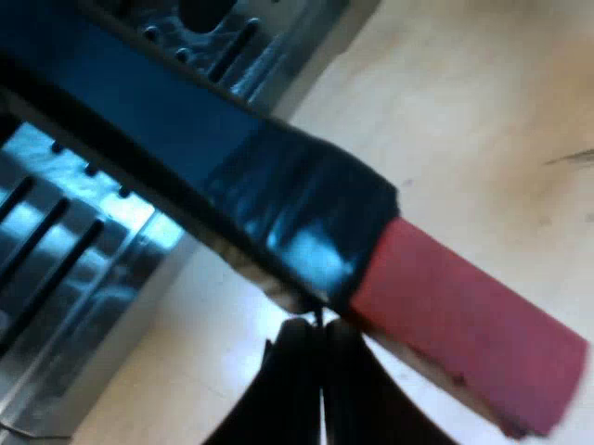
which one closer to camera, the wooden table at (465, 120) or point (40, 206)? point (40, 206)
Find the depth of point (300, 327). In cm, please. about 11.0 centimetres
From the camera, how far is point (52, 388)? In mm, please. about 210 millimetres
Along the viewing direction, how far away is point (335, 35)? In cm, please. about 28.3 centimetres
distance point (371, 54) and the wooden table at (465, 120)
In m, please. about 0.067 metres
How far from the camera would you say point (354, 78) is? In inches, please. about 12.7 inches
